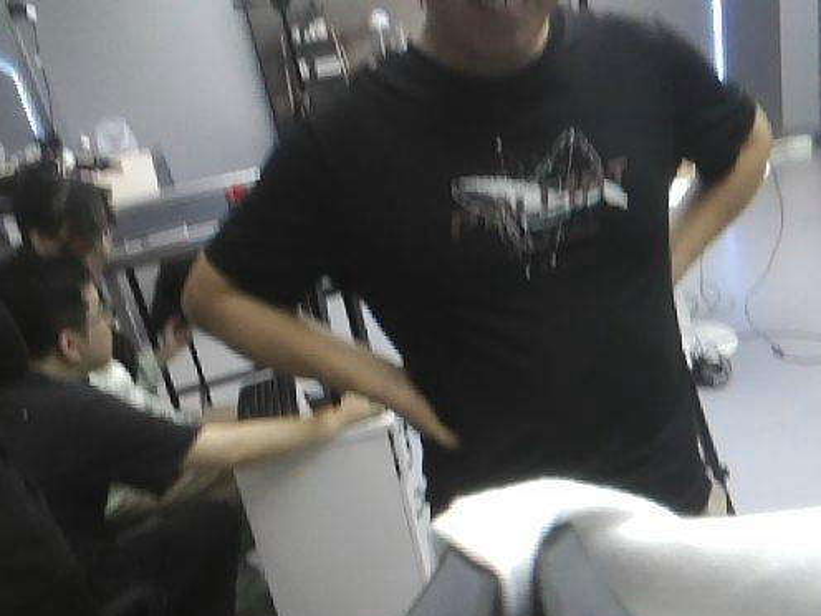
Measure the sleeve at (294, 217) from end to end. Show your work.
Actual size ≈ 15.4 cm
Edge pixels: (245, 288), (327, 171)
Size in the image = √((327 - 245)² + (288 - 171)²) = 143 px
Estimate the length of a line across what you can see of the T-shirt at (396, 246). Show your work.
Actual size ≈ 49.7 cm
Edge pixels: (225, 225), (669, 280)
Size in the image = √((669 - 225)² + (280 - 225)²) = 447 px
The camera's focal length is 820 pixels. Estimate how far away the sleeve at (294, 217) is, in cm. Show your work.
Depth = focal length × actual size / size in the image = 820 × 15.4 / 143 = 88.3 cm
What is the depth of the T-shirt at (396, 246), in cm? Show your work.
Depth = focal length × actual size / size in the image = 820 × 49.7 / 447 = 91.2 cm
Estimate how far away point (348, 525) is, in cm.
215.2
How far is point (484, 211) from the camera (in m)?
0.832
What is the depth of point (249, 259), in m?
0.861
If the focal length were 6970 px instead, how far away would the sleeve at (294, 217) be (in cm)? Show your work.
Depth = focal length × actual size / size in the image = 6970 × 15.4 / 143 = 750.6 cm
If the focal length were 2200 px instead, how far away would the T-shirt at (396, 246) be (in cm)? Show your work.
Depth = focal length × actual size / size in the image = 2200 × 49.7 / 447 = 244.6 cm
